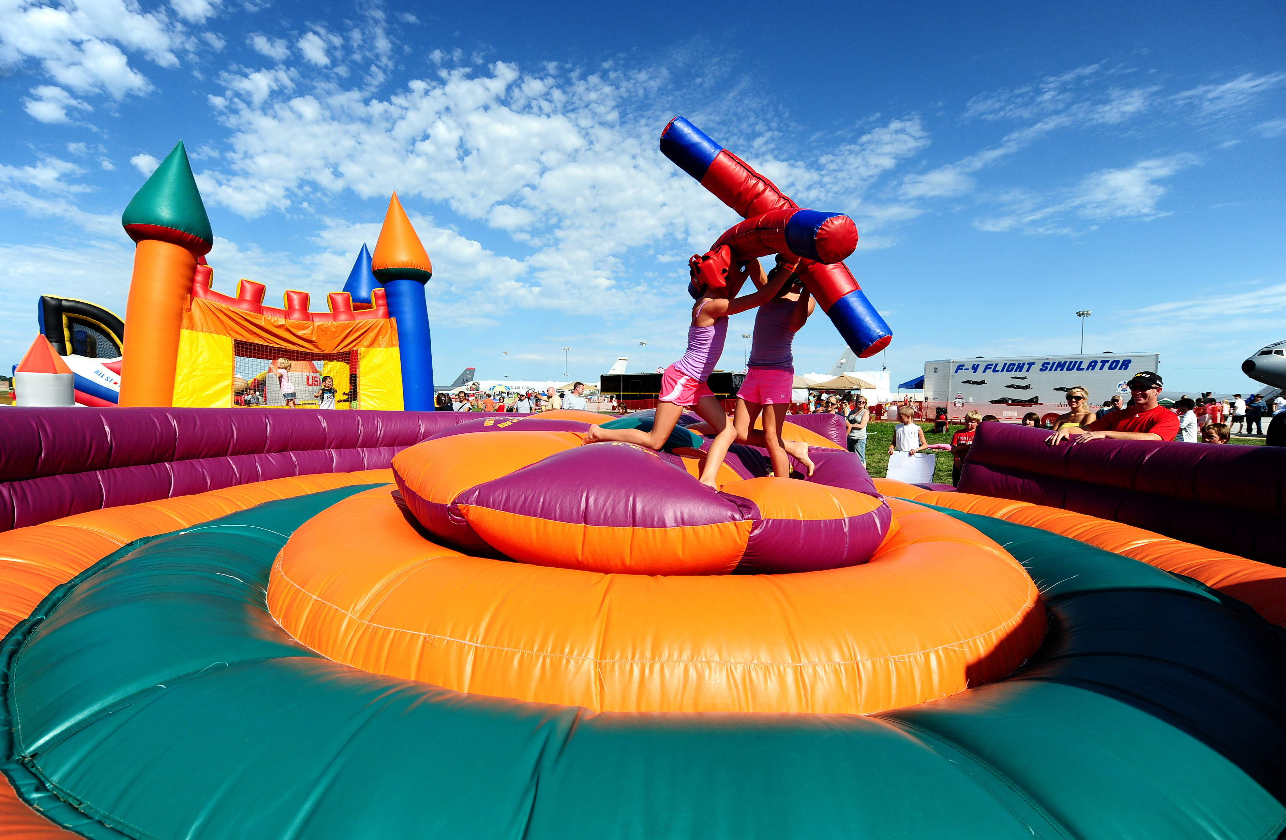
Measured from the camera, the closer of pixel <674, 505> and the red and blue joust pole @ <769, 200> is pixel <674, 505>.
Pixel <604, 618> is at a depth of 2.5 m.
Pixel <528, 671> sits 2.4 m from the camera.
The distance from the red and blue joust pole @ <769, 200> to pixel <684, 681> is 2.6 m.
